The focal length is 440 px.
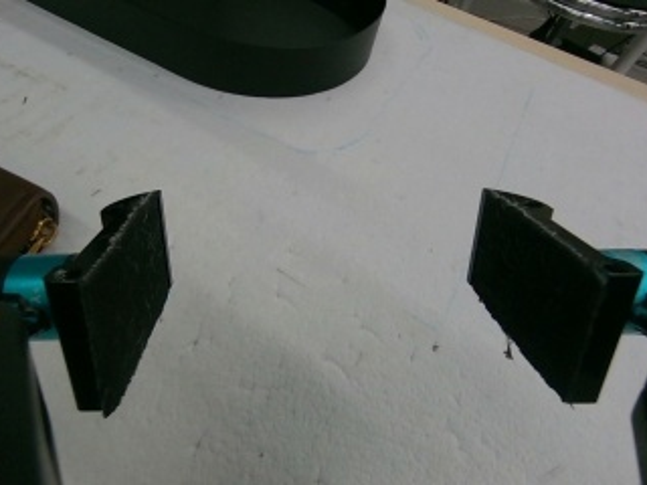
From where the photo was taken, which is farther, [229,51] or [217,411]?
[229,51]

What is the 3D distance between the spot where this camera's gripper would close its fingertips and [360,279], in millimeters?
68

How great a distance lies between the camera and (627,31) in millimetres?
821

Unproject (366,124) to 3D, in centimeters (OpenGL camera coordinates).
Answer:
(2.3, 6.4, -23.9)

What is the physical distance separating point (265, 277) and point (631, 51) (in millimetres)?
1690

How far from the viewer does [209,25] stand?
27.0cm

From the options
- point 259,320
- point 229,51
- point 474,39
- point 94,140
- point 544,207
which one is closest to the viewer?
point 544,207

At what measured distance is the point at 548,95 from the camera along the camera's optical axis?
0.29 metres

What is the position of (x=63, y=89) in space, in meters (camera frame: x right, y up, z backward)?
(-0.131, 0.077, -0.210)

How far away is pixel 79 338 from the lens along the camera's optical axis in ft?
0.23

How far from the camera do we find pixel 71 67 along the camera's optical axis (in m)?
0.22

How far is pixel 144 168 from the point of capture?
0.622 ft

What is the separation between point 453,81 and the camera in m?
0.28

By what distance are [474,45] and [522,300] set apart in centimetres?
27.6

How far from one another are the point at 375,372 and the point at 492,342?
0.164 feet

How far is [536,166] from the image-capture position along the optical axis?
246 millimetres

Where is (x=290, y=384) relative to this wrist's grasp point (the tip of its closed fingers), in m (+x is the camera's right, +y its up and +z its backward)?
(-0.010, -0.041, -0.034)

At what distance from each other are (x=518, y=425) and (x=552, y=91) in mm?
230

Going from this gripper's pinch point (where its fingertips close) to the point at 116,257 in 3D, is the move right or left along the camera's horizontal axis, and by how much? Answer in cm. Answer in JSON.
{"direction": "left", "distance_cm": 3.7}

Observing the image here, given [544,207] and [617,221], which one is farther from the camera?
[617,221]

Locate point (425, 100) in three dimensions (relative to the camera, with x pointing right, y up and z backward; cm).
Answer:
(5.9, 8.4, -26.4)

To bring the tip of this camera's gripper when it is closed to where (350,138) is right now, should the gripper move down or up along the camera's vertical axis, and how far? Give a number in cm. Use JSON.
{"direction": "up", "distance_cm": 6.0}

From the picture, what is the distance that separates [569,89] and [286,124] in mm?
200

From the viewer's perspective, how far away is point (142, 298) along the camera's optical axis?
0.09 m

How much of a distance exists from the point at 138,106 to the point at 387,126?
13.0cm

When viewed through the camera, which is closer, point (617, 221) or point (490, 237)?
point (490, 237)

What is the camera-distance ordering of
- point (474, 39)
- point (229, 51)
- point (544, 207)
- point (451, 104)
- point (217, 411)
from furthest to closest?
point (474, 39), point (451, 104), point (229, 51), point (217, 411), point (544, 207)
